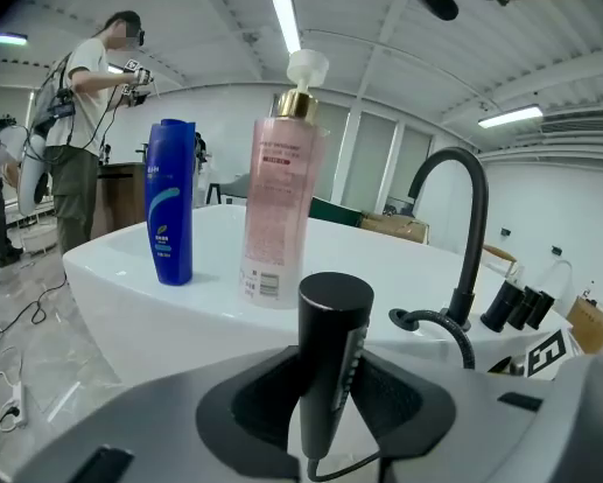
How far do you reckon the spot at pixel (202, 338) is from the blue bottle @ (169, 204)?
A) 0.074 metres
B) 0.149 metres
B) 0.149 metres
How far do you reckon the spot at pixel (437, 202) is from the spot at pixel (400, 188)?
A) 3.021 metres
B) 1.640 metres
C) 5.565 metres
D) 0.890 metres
D) 0.890 metres
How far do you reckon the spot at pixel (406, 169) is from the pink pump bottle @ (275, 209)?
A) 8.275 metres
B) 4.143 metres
B) 4.143 metres
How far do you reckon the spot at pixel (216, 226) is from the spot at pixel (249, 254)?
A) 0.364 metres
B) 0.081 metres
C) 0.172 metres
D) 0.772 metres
A) 0.364 metres
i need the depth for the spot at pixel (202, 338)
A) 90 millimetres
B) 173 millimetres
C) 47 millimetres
B) 173 millimetres
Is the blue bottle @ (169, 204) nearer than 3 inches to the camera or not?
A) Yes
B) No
B) No
